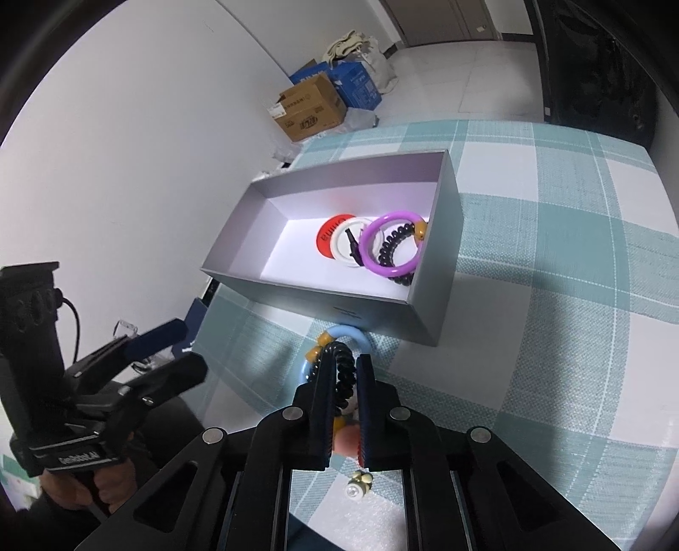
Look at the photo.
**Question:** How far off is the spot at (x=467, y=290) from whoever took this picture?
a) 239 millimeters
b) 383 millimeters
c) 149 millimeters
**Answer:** c)

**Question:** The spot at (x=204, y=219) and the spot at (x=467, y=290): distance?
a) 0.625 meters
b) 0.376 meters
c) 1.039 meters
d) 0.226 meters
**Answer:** c)

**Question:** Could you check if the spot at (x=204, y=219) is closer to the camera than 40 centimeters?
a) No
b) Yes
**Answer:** a)

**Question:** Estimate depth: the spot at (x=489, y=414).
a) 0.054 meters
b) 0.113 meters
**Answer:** b)

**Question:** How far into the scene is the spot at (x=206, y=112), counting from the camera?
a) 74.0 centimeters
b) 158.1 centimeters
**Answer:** a)

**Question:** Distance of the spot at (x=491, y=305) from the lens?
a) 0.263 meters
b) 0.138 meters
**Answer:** b)

